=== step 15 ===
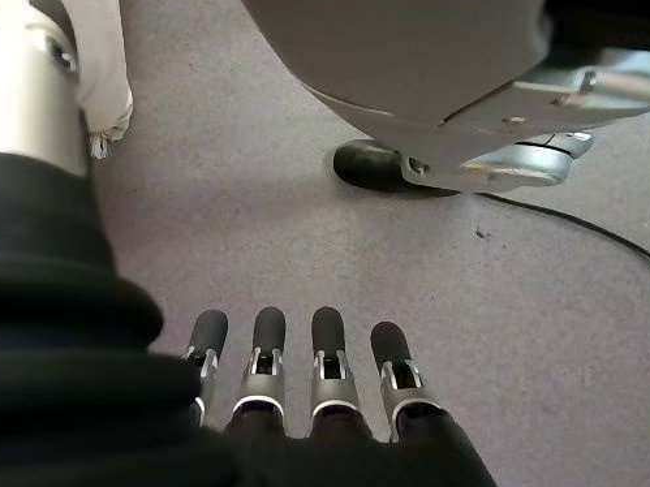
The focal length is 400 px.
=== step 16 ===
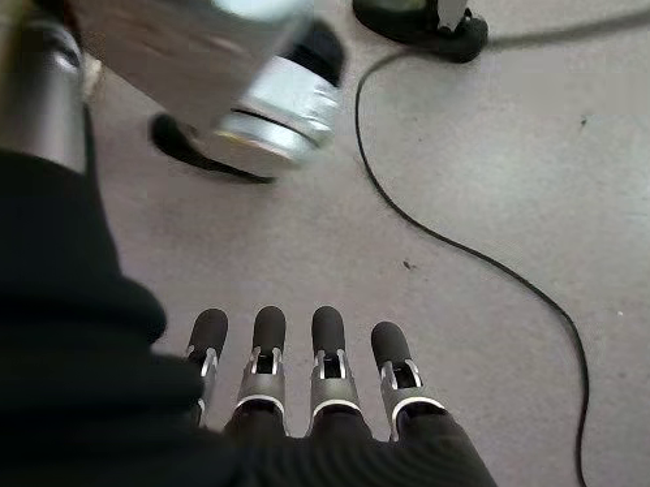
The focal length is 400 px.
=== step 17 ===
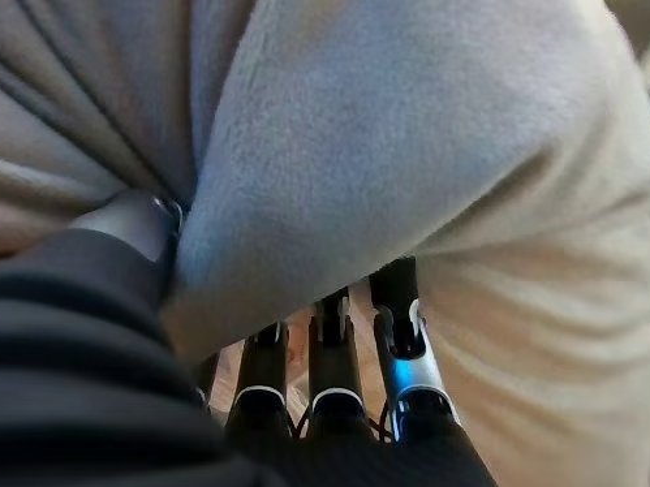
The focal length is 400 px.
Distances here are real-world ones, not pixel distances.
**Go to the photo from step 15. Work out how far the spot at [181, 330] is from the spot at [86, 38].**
45.3 cm

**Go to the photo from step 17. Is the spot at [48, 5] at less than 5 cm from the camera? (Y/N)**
N

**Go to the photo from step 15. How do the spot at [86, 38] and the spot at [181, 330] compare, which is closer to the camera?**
The spot at [86, 38]

